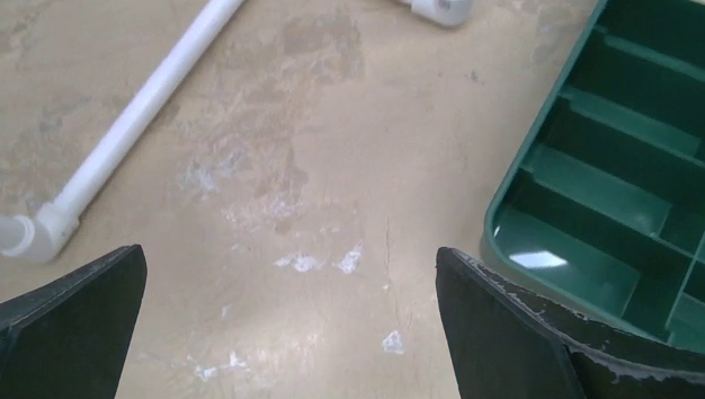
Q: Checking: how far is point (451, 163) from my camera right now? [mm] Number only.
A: 409
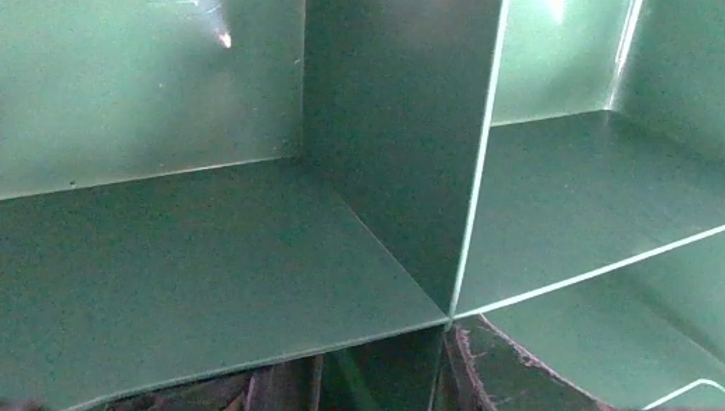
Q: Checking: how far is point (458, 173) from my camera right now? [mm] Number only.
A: 94
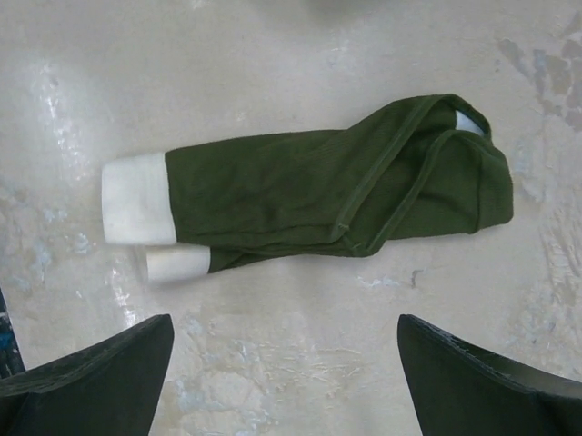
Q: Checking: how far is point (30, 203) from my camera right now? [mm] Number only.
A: 240
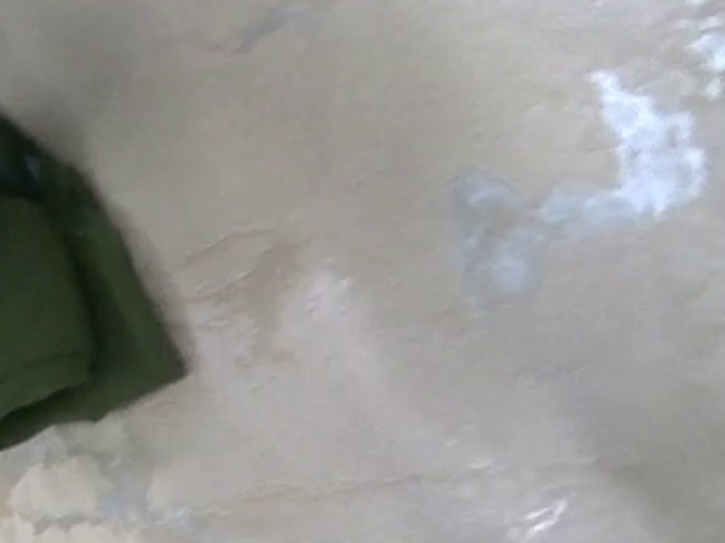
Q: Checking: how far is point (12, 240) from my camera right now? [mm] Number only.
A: 260
